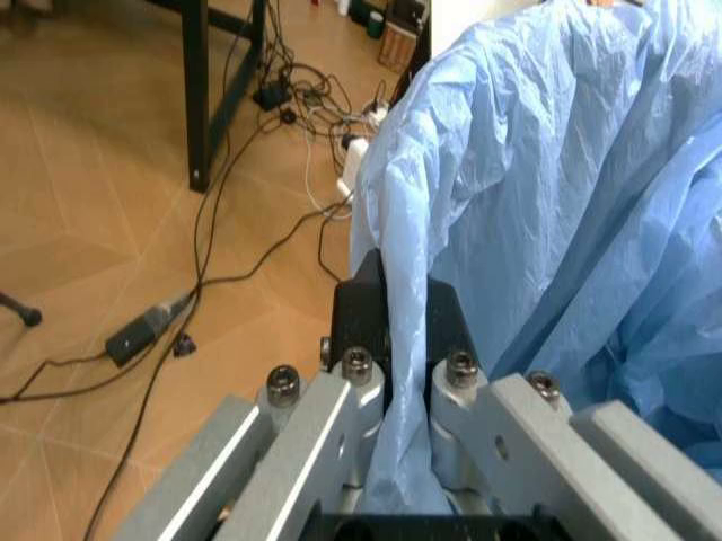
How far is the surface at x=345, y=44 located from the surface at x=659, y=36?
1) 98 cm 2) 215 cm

2

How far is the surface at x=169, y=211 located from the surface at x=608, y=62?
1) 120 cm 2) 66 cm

1

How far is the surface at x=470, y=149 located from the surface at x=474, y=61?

2 cm

